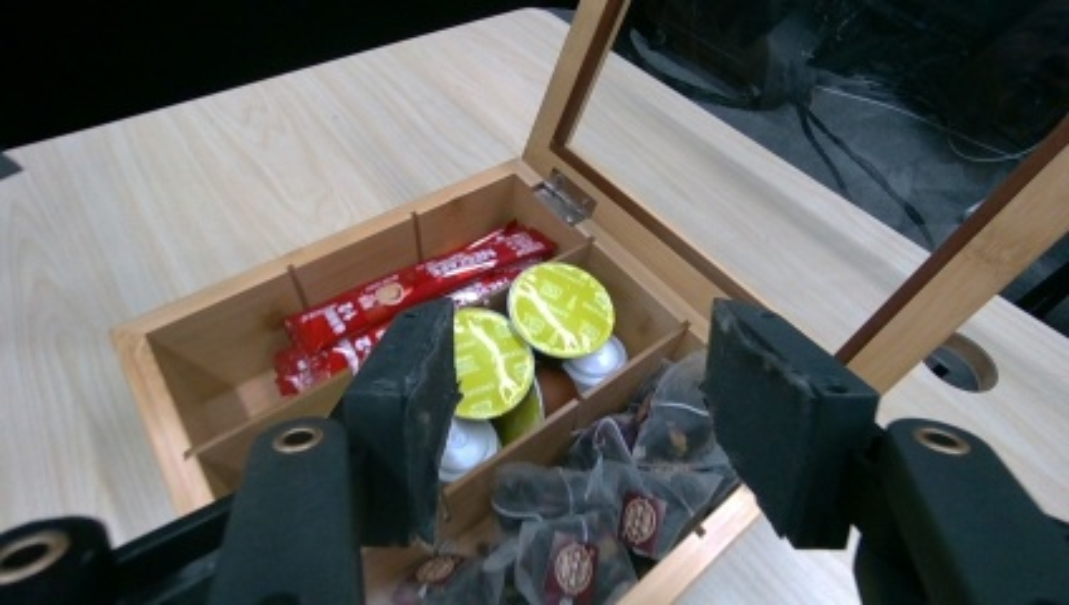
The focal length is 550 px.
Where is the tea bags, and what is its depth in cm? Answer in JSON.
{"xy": [606, 492], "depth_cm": 22.8}
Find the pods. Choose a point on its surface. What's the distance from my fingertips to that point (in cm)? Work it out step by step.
Where the fingertips would meet: pixel (576, 333), depth ≈ 11.2 cm
Pods: pixel (560, 311), depth ≈ 26.6 cm
Ahead = object depth - fingertip depth = 26.6 - 11.2 = 15.4 cm
Right of the fingertips ≈ 0.5 cm
Down from the fingertips ≈ -0.2 cm
Straight-line distance = √(ahead² + right² + down²) = √(15.4² + 0.5² + (-0.2)²) = 15.4 cm
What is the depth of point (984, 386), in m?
0.353
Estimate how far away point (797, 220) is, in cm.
24.9
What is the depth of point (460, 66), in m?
0.540
